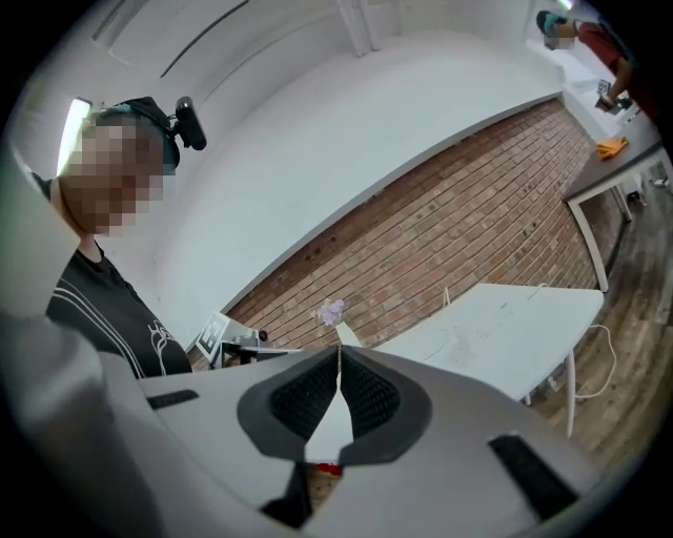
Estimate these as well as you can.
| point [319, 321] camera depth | 0.907 meters |
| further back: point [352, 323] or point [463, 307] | Point [352, 323] |
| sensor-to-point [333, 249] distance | 0.904 meters |
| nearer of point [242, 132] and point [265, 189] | Point [265, 189] |
